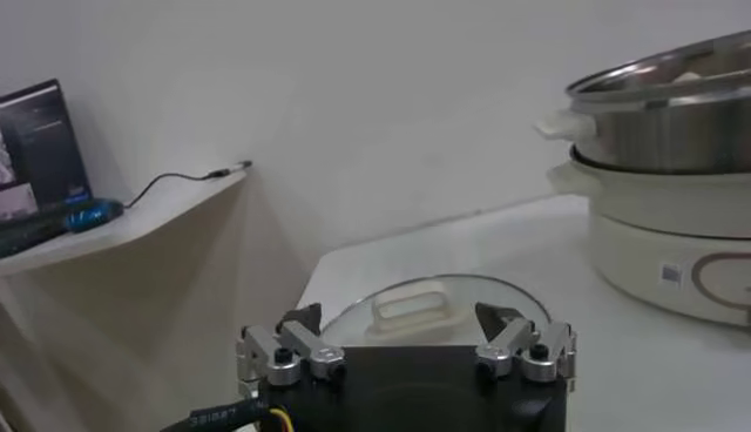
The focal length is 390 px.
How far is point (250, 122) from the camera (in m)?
0.735
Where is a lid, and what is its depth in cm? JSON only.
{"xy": [418, 312], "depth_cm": 42.6}
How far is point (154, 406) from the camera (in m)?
0.976
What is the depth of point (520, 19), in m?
0.644
